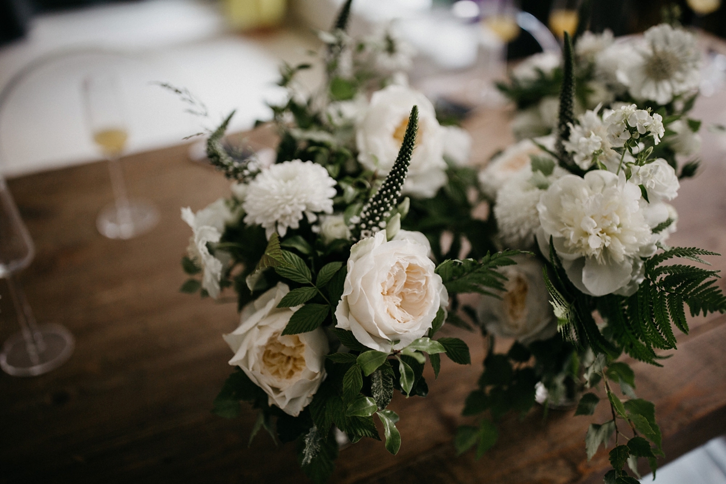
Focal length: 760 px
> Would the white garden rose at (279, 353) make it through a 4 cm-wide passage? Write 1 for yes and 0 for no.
0
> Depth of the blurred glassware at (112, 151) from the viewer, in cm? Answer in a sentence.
Looking through the camera, the blurred glassware at (112, 151) is about 102.8 cm away.
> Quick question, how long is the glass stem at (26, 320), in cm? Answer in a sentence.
At full length, the glass stem at (26, 320) measures close to 9.7 cm.
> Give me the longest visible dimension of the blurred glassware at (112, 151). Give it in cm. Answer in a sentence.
At its longest, the blurred glassware at (112, 151) measures roughly 22.0 cm.
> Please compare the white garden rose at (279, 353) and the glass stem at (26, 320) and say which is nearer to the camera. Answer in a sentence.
Of the white garden rose at (279, 353) and the glass stem at (26, 320), the lower depth value goes to the white garden rose.
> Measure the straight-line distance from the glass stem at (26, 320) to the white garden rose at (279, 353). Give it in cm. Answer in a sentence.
Measured in 3D, the distance from the glass stem at (26, 320) to the white garden rose at (279, 353) is 36.3 cm.
